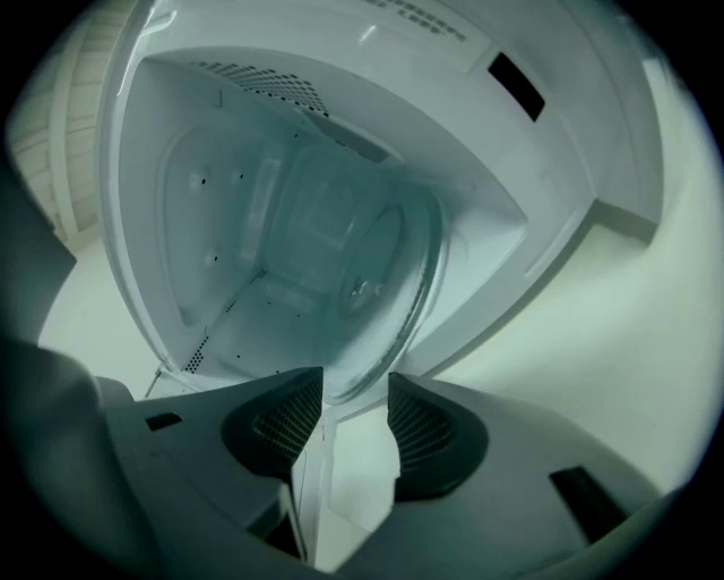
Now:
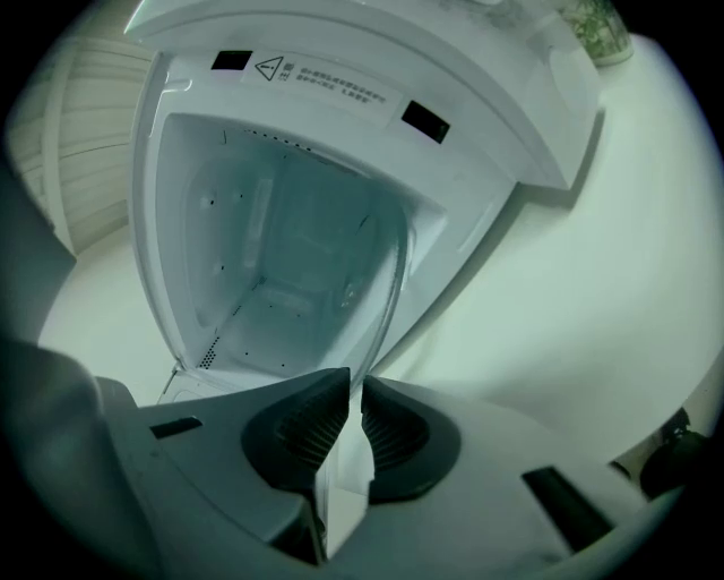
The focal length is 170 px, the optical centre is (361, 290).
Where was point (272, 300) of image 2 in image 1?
[271, 296]
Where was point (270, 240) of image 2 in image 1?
[273, 230]
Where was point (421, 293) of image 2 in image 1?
[465, 325]
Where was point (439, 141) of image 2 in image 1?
[533, 117]
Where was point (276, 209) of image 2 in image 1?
[282, 195]
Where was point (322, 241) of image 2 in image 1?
[331, 236]
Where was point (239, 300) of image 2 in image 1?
[234, 295]
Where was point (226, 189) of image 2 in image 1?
[223, 168]
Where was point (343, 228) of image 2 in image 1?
[355, 222]
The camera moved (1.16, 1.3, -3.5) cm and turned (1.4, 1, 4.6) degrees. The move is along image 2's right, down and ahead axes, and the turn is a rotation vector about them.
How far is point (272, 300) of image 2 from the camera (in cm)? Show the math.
Same point in image 1: (271, 296)
Lens distortion: small
With the camera's turn undone = (271, 296) rotated by (-1.4, -1, -4.6) degrees = (268, 308)
Parallax in y = 308 - 300 = 8 px, too small to triangulate
Depth by eye ≈ 36.3 cm
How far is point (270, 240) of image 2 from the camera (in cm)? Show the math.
Same point in image 1: (273, 230)
Lens distortion: too large to triangulate
Depth by eye ≈ 33.3 cm
